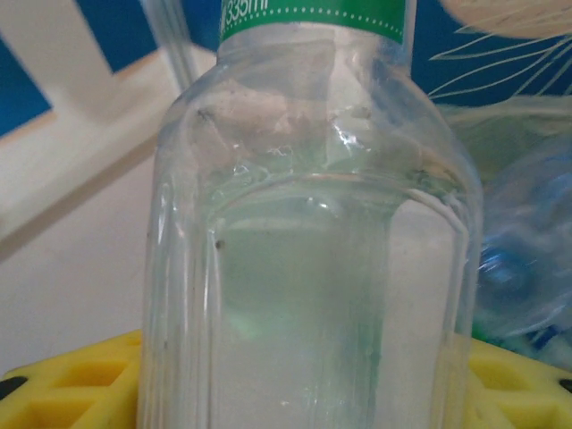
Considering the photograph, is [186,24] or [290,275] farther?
[186,24]

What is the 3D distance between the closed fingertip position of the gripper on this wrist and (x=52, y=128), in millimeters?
613

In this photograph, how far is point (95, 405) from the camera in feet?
0.190

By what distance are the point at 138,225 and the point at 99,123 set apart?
0.207 meters

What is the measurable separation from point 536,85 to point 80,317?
0.582 meters

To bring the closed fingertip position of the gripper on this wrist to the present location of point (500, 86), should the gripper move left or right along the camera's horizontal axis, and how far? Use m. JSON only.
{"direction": "right", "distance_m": 0.205}

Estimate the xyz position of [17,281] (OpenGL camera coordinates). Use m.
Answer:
(-0.391, -0.098, -0.510)

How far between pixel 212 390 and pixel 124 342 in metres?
0.041

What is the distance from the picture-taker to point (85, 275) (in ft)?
1.661

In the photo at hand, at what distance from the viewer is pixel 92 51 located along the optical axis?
1.777 ft

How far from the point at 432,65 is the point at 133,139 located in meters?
0.546

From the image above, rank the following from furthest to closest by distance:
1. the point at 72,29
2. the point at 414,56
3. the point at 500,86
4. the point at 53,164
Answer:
1. the point at 53,164
2. the point at 72,29
3. the point at 414,56
4. the point at 500,86

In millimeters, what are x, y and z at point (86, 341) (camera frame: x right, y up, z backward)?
(-255, -164, -447)

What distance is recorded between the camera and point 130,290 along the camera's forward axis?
0.487 metres

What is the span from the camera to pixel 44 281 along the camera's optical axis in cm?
50.6

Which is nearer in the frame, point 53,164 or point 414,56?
point 414,56

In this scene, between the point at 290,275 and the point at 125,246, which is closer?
the point at 290,275

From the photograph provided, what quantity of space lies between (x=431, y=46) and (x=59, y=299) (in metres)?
0.561

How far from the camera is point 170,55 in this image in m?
0.639

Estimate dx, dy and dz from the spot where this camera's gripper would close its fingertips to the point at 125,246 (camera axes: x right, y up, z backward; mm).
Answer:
(-243, -15, -438)

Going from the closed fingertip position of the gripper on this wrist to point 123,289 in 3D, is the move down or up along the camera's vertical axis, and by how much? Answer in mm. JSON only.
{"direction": "down", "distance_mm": 71}

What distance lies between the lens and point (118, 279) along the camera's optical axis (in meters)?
0.499

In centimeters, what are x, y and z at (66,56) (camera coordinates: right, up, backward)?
(-32.4, 23.5, -51.8)

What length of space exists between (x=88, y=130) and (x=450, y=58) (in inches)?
22.20

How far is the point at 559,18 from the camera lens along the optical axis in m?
0.272

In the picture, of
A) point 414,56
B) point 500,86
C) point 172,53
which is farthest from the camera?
point 172,53

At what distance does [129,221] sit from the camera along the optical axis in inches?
22.04
